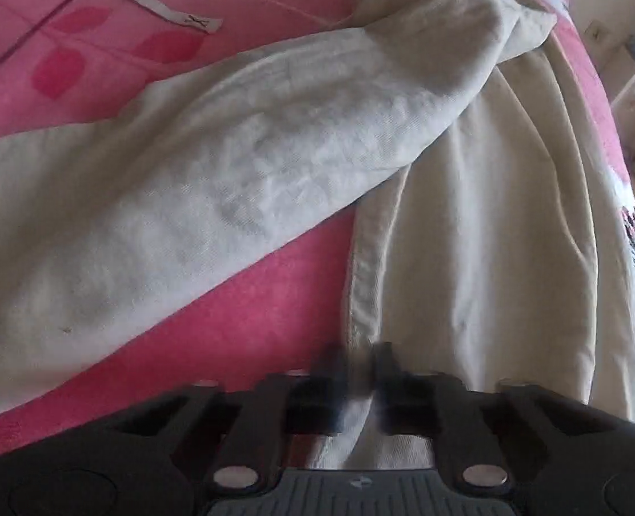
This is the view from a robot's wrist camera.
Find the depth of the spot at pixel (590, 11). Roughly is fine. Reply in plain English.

The distance from the camera to the spot at pixel (590, 11) is 1207 mm.

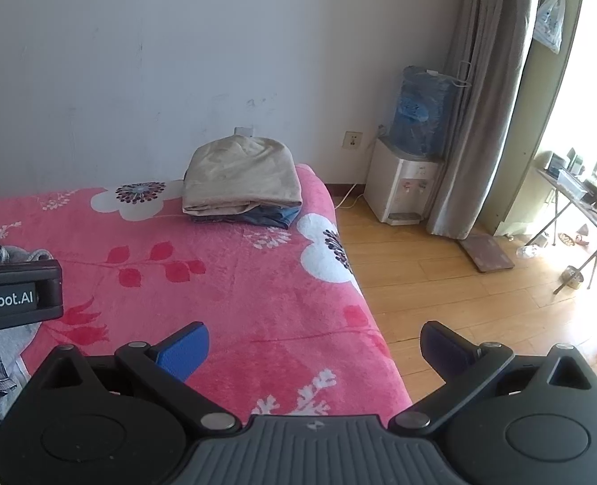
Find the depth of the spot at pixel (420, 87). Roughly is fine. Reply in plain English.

The distance from the camera to the spot at pixel (420, 87) is 1252 mm.

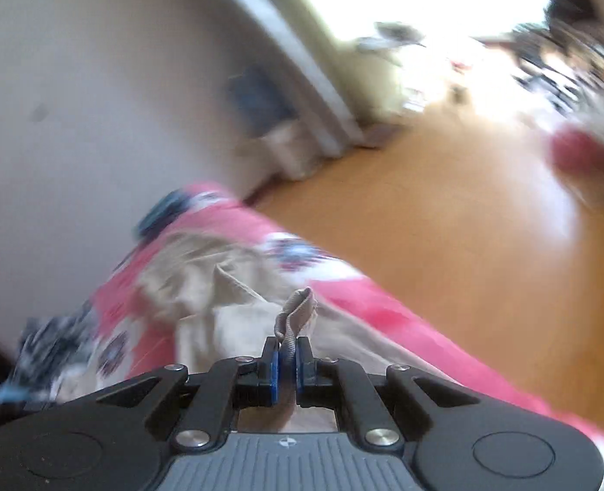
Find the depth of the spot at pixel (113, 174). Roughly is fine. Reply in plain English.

The distance from the camera to the spot at pixel (113, 174) is 1657 mm.

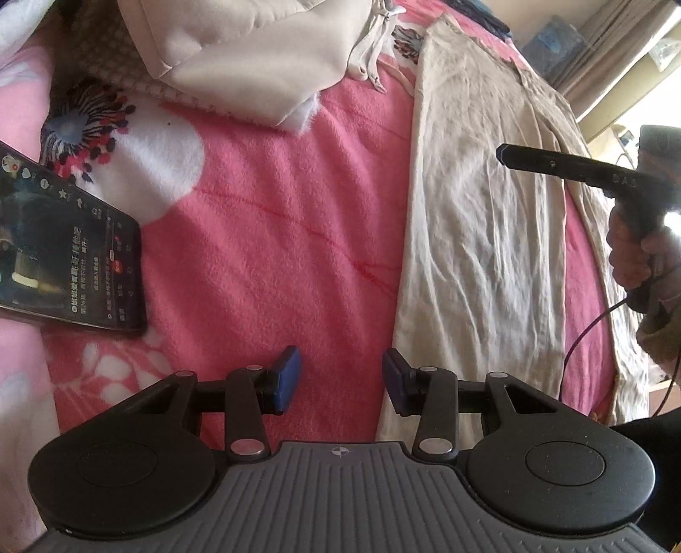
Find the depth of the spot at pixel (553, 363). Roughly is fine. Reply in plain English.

The distance from the camera to the spot at pixel (553, 363) is 250 mm.

